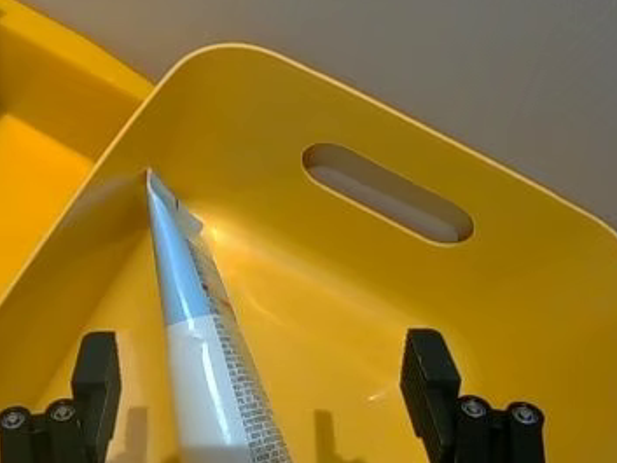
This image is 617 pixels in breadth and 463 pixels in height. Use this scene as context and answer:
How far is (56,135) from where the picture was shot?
0.341m

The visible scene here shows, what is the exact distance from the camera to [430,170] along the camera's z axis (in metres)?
0.289

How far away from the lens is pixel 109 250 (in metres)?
0.284

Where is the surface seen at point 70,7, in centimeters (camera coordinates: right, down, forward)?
(-10.6, -10.0, 29.3)

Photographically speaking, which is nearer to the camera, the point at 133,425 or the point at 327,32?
the point at 327,32

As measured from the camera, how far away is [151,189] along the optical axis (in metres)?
0.272

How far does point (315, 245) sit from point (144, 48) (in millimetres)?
129

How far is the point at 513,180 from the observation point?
0.911 ft

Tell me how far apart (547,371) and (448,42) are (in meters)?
0.152

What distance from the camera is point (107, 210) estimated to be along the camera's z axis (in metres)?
0.257

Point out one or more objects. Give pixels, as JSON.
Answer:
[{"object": "tube", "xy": [208, 373]}]

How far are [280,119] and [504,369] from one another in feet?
0.527

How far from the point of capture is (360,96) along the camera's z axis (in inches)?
10.67

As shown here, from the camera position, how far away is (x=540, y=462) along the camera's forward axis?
14.8 cm

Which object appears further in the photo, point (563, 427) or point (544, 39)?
point (563, 427)

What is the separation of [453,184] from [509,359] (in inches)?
3.86

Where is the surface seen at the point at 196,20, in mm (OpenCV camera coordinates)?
(-46, -86, 275)

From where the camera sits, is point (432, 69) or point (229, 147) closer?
point (432, 69)
